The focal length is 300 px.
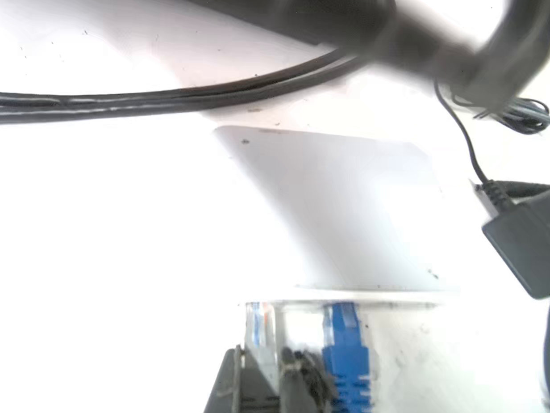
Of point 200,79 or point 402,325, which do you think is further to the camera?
point 200,79

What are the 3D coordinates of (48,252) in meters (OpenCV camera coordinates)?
(-0.085, 0.016, 0.109)

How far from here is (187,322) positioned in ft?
0.354

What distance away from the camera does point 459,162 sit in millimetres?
173

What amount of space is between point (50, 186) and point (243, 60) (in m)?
0.123

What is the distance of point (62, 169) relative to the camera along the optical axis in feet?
0.412

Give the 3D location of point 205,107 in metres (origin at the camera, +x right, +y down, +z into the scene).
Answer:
(-0.037, -0.049, 0.154)

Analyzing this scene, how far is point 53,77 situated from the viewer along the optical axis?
0.148m

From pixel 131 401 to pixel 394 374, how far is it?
0.294 ft

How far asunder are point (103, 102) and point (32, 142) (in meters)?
0.035

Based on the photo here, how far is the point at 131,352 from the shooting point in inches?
3.94

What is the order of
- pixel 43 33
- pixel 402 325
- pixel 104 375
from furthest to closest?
pixel 43 33
pixel 402 325
pixel 104 375

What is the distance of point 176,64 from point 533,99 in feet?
0.796

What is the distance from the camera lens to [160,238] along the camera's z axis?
12.0 cm

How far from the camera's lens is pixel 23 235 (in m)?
0.110

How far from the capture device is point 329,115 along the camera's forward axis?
0.172m

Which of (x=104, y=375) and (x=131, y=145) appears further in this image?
(x=131, y=145)

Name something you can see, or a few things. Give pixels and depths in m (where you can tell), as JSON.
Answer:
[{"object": "white switch", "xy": [342, 205]}, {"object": "clear network plug", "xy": [257, 326]}, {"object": "blue plug", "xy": [344, 345], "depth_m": 0.099}]
